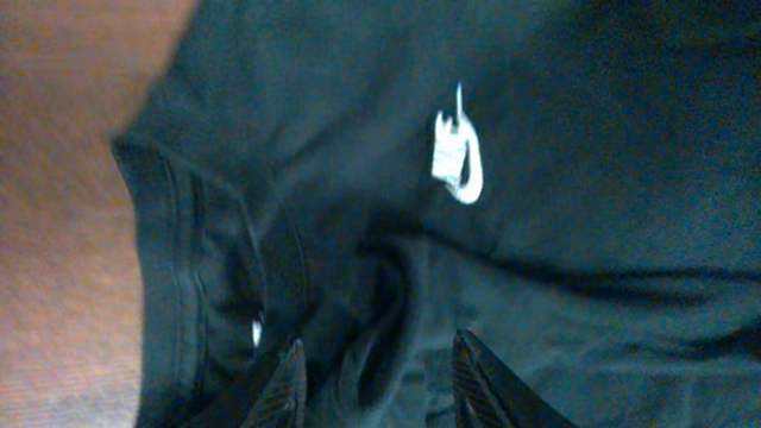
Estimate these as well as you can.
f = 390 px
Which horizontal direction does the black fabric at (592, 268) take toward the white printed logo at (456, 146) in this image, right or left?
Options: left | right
left
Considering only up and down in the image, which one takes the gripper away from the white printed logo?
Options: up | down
down
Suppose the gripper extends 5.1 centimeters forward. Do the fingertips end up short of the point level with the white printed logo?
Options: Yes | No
Yes
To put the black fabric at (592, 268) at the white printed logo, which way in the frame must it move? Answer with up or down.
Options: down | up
up
